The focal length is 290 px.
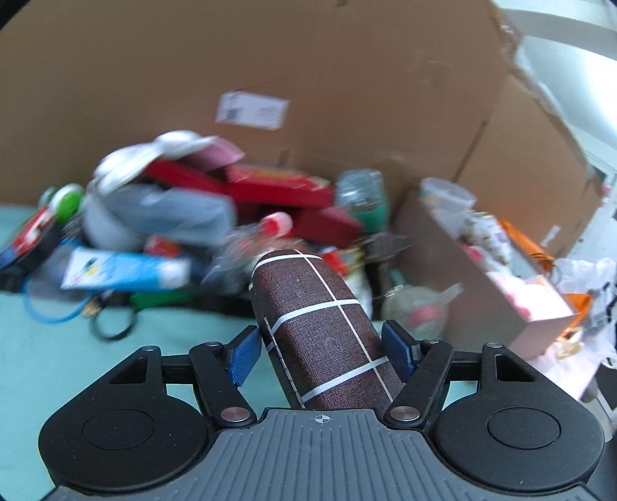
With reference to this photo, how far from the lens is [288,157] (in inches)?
15.26

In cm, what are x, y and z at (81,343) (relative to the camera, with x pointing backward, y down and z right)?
(-19.1, 7.6, -22.1)

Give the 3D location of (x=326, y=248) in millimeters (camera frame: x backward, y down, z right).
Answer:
(-331, -14, 8)

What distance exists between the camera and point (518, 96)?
1.344 ft

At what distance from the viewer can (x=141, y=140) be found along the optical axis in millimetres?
299

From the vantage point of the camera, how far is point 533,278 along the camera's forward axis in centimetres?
44.4

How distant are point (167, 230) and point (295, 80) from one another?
0.791ft

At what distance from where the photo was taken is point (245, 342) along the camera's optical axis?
0.401 feet

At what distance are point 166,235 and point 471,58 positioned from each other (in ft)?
1.68

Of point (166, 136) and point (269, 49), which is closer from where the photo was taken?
point (166, 136)

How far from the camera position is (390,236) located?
37.5 centimetres

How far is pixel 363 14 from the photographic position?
0.884 ft

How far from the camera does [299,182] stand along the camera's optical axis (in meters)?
0.28

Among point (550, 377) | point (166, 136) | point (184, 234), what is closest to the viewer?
point (166, 136)

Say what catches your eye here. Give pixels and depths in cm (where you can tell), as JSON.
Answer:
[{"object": "clear plastic bag", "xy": [418, 305]}, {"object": "open cardboard box", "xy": [482, 278], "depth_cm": 32.6}, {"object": "teal table", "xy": [77, 366]}, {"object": "large cardboard wall", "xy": [309, 77], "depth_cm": 31.8}]

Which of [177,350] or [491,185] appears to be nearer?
[177,350]

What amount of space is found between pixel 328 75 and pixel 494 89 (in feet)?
1.07

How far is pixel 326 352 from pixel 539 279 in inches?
20.70
